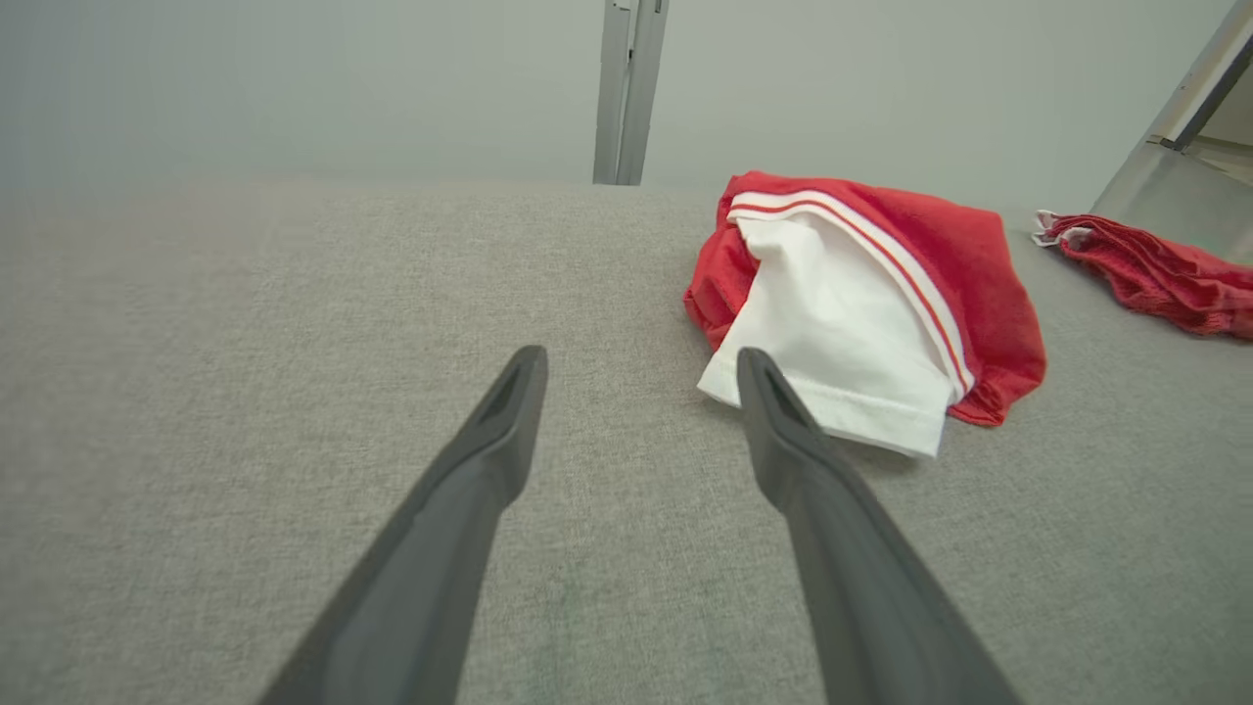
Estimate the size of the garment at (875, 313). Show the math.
True size ≈ 17.3 cm
Edge pixels: (696, 267), (1044, 357)
Size in pixels = √((1044 − 696)² + (357 − 267)²) = 359 px
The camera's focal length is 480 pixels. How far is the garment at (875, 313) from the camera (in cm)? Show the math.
Depth = focal length × true size / size in pixels = 480 × 17.3 / 359 = 23.1 cm
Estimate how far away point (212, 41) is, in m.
0.517
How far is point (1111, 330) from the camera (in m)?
0.326
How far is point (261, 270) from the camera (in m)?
0.258
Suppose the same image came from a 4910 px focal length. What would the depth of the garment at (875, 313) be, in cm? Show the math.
Depth = focal length × true size / size in pixels = 4910 × 17.3 / 359 = 236.6 cm
